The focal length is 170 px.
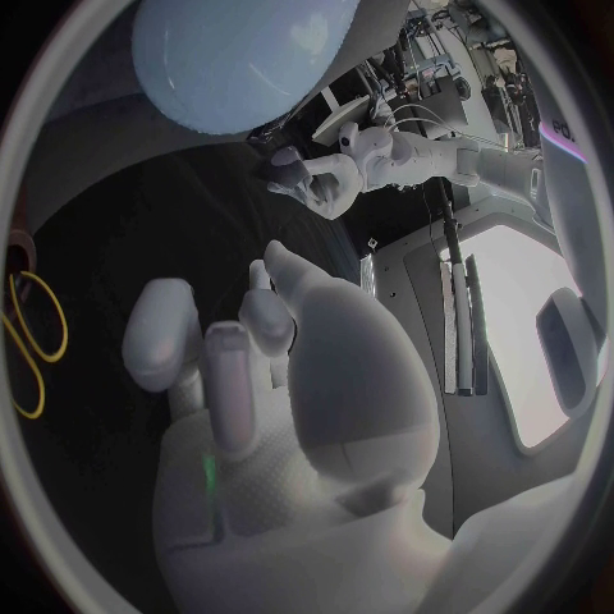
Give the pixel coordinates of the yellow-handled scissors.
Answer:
(28,335)

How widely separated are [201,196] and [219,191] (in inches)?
4.98

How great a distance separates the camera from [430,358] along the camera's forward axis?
1315 mm

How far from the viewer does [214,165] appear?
28.87 inches

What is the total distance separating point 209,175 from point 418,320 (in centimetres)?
210.2

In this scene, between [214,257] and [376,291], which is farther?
[376,291]

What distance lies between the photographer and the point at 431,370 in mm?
1245

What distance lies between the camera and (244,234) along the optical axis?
843 mm

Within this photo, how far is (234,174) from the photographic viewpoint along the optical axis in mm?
859

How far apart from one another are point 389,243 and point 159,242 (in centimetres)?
340.8

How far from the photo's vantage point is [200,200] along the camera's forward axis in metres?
0.636

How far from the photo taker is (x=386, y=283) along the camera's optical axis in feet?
7.878

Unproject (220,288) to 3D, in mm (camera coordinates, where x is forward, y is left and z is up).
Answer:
(656, 335, 60)

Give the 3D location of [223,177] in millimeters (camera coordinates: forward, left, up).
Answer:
(776, 430, 565)

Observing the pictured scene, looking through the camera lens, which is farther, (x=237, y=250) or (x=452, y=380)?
(x=237, y=250)

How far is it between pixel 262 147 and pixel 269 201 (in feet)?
1.670

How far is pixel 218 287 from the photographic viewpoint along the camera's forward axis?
0.646 meters

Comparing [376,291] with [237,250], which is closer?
[237,250]
